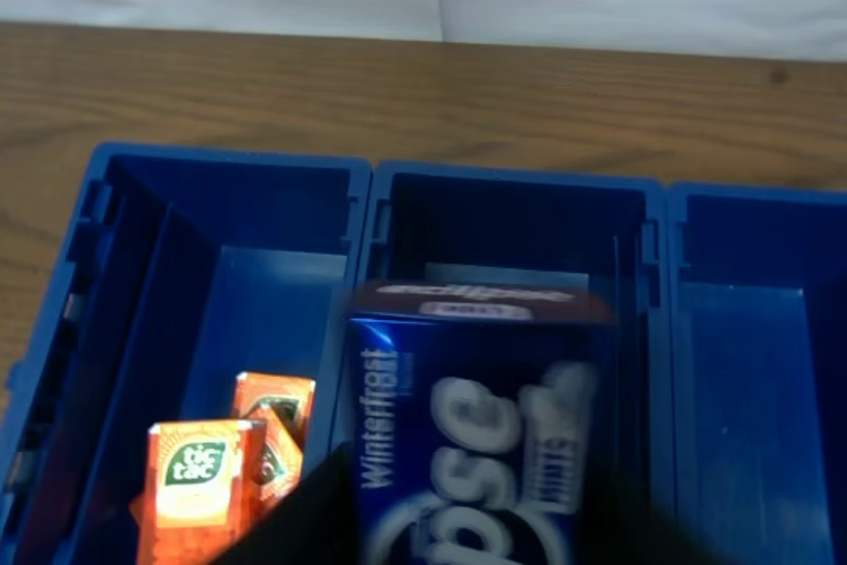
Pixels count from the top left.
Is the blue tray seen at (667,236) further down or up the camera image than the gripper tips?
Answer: up
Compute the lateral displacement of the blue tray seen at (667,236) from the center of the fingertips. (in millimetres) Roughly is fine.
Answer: right 61 millimetres
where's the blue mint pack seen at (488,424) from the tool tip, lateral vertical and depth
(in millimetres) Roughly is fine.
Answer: right 2 millimetres / up 32 millimetres / back 29 millimetres
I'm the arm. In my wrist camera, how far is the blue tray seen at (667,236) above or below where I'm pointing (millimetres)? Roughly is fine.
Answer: up 9 millimetres
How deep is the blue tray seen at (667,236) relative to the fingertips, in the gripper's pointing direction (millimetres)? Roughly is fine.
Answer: 85 millimetres
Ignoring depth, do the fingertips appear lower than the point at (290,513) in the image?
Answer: no
